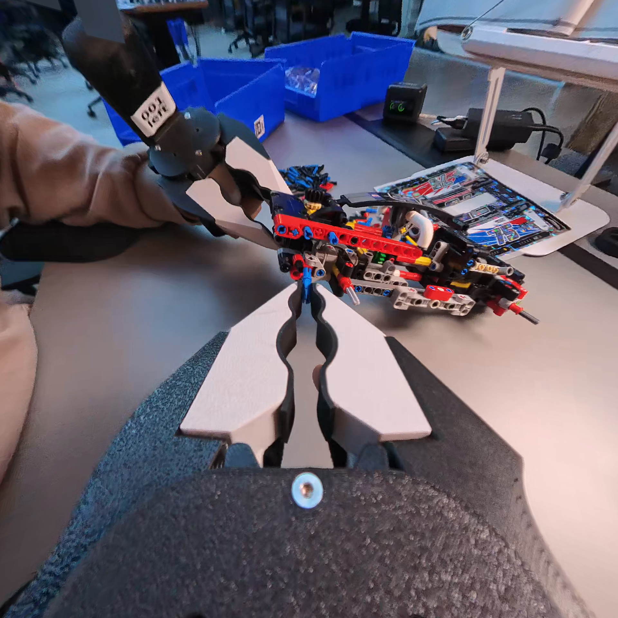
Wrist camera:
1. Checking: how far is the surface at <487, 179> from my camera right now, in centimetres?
around 38 cm
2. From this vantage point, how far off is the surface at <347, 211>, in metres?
around 0.37 m
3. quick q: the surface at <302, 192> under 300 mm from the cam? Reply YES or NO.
NO
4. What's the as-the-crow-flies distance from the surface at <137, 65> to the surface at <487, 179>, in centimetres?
around 44 cm
